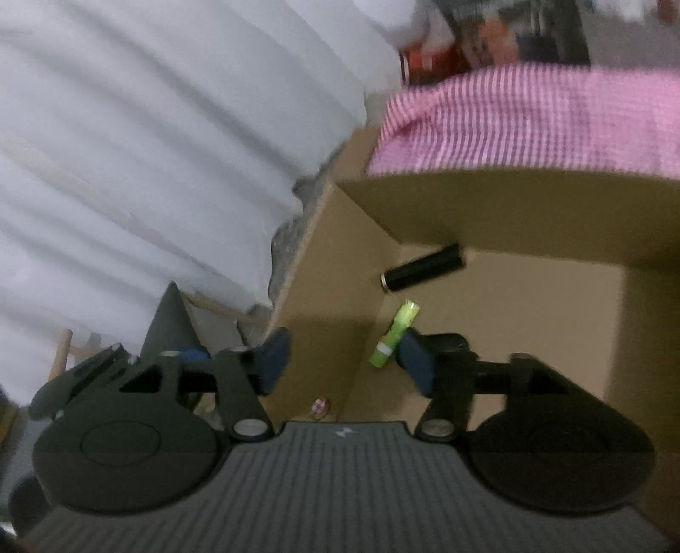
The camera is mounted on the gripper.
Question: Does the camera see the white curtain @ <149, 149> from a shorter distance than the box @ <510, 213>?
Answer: No.

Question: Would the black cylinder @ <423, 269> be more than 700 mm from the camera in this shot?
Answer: No.

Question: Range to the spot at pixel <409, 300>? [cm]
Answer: Approximately 29 cm.

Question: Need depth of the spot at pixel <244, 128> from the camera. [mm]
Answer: 1051 mm from the camera.

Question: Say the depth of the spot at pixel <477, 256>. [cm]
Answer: Maybe 28 cm.

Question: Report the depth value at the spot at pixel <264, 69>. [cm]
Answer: The depth is 101 cm.

